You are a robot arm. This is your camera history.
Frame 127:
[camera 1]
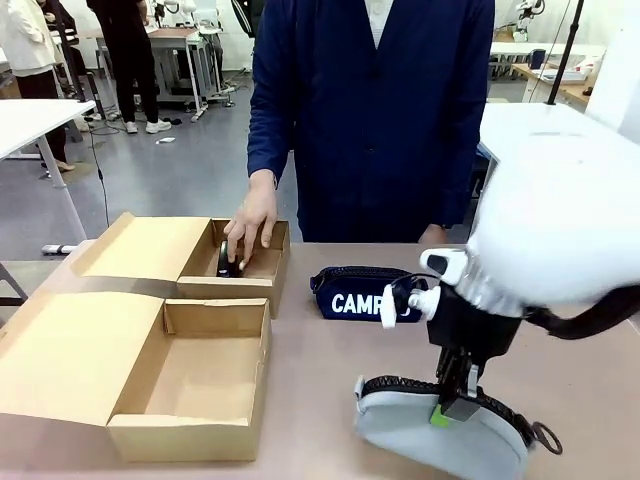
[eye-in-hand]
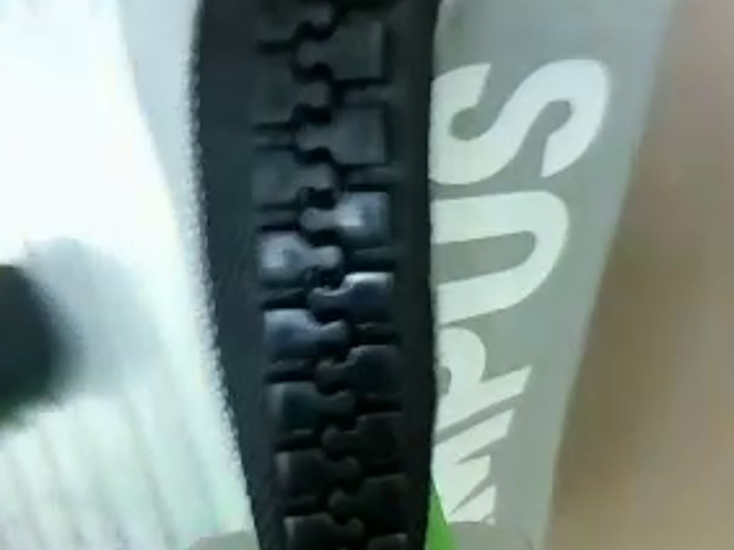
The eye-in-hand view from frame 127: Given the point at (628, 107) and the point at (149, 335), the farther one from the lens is the point at (149, 335).
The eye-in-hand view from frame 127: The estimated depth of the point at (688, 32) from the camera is 20.7 centimeters.
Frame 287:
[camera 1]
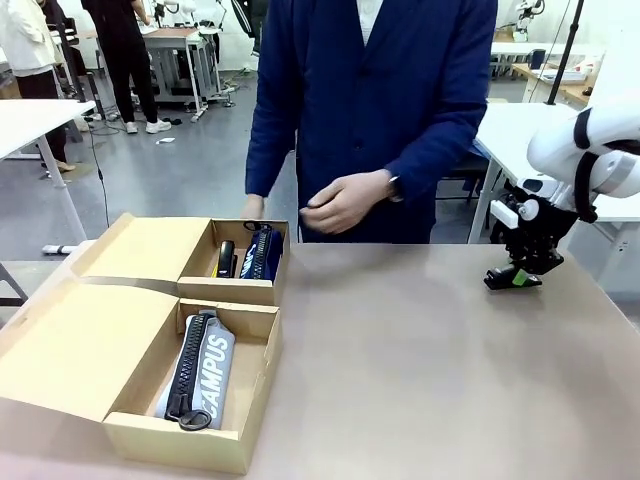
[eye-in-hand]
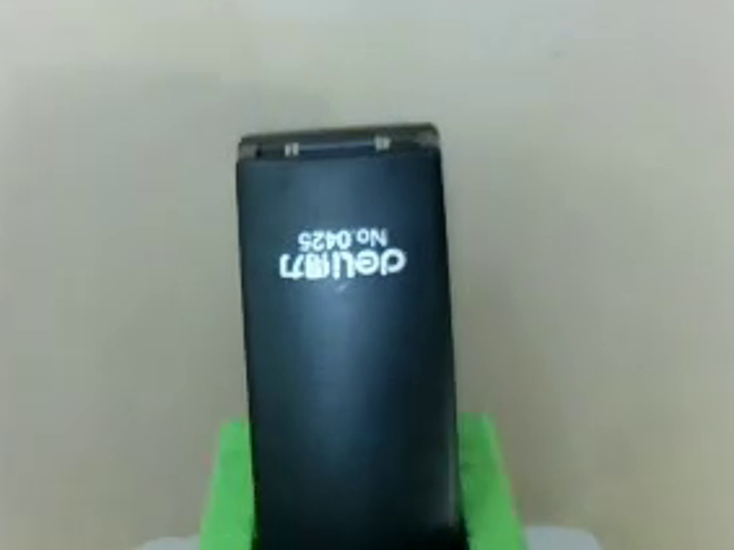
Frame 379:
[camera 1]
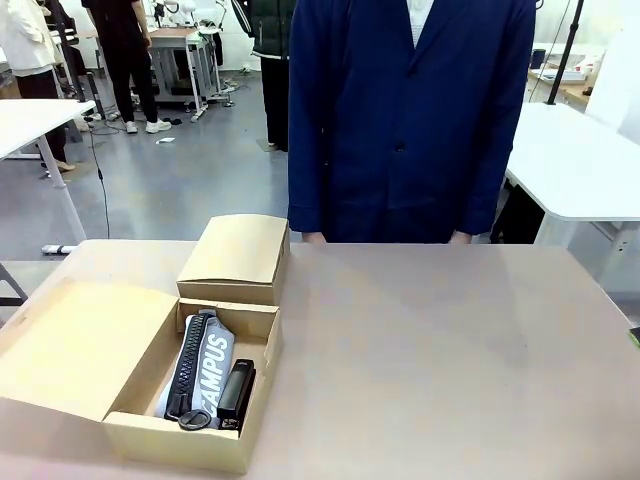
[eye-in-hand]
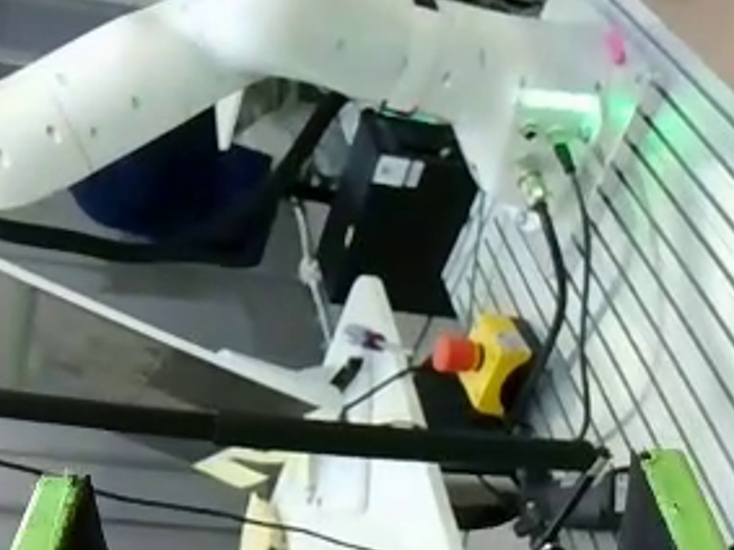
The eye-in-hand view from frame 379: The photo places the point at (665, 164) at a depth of 79.9 centimeters.
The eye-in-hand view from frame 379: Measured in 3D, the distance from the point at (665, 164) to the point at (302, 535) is 71.3 centimeters.
